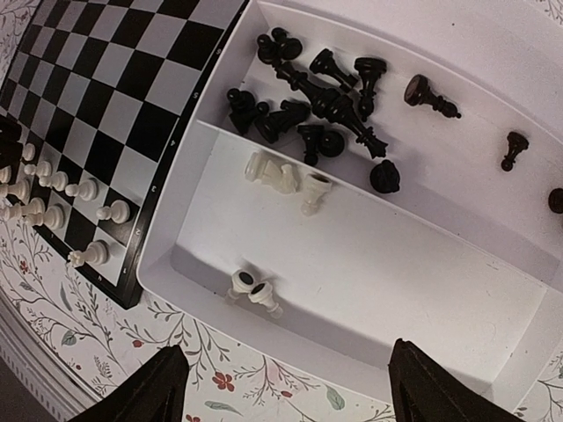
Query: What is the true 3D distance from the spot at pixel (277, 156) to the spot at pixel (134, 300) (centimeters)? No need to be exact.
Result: 15 cm
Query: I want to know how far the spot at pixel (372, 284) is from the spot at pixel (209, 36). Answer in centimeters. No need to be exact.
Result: 19 cm
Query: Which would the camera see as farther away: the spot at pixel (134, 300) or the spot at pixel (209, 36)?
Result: the spot at pixel (134, 300)
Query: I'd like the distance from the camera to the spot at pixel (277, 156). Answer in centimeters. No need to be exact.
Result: 16 cm
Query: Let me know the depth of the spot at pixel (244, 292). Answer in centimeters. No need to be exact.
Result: 18 cm
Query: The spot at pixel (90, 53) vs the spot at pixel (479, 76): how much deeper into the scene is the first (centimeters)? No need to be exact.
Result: 3 cm
